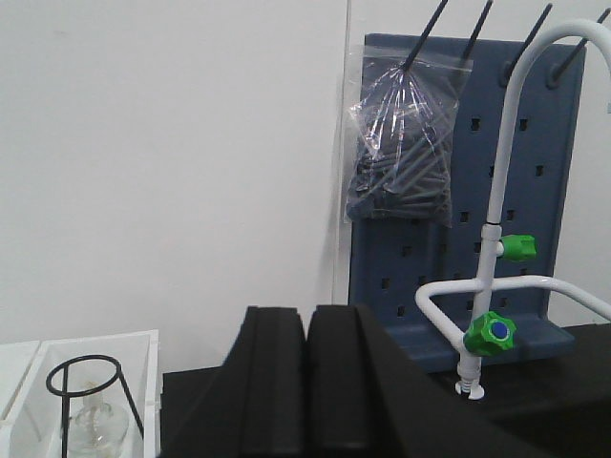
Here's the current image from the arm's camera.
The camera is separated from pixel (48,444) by 60.6 centimeters.
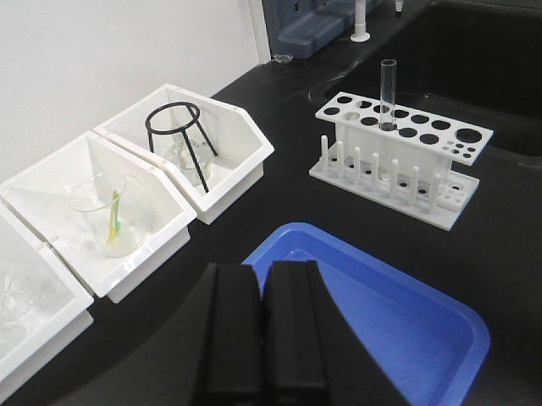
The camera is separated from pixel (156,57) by 75.8 centimeters.
